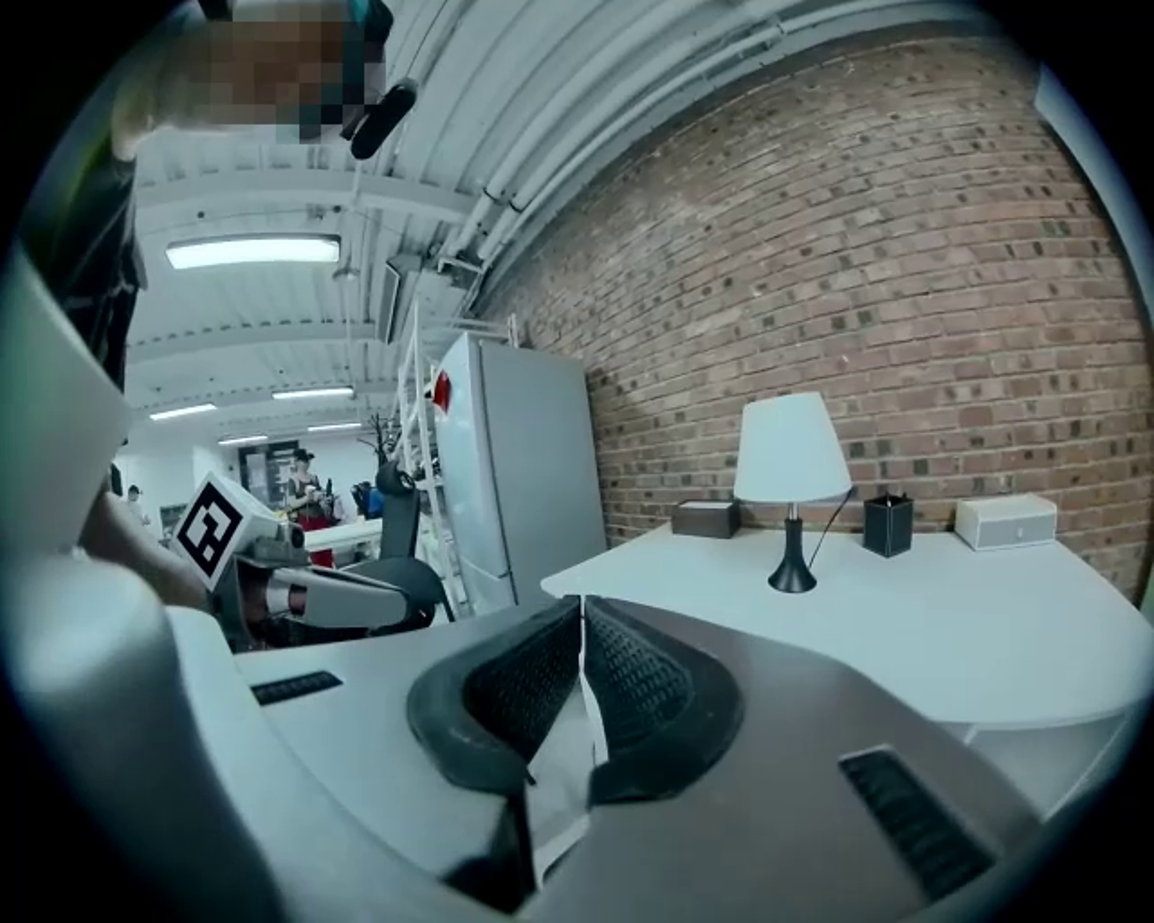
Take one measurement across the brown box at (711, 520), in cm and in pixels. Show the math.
True size ≈ 22.0 cm
Edge pixels: (671, 520), (740, 520)
Apparent size = 740 − 671 = 69 px
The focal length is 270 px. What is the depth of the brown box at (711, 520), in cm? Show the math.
Depth = focal length × true size ÷ apparent size = 270 × 22.0 ÷ 69 = 86.1 cm
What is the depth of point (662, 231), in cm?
87.7
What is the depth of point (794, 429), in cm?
37.1
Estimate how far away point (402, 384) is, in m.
1.926
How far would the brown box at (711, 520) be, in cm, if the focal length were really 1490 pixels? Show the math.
Depth = focal length × true size ÷ apparent size = 1490 × 22.0 ÷ 69 = 475.1 cm
